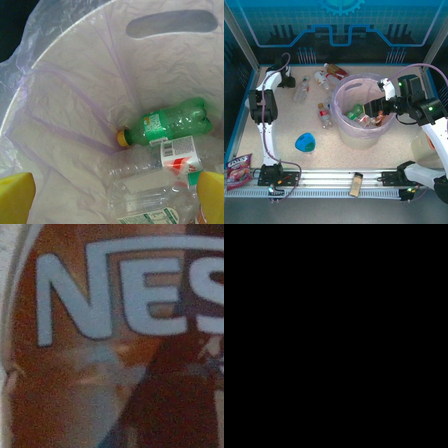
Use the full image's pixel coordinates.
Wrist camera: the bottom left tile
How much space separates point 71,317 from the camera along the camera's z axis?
0.196ft

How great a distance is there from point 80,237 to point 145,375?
2.7 cm

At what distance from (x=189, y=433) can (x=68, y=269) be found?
3.4cm

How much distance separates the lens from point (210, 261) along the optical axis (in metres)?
0.058

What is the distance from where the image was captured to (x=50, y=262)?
64mm

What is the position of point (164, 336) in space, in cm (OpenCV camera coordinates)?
(0.8, 0.0, 5.5)

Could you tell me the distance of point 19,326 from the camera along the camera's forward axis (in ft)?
0.217

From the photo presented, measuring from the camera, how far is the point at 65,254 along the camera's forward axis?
6.3cm

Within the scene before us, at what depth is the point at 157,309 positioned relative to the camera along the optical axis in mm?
56

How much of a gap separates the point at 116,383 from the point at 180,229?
0.095 feet

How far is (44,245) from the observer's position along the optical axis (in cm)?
6.6

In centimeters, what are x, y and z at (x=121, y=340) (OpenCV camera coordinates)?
(0.2, 0.1, 5.6)

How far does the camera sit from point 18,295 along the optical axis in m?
0.068
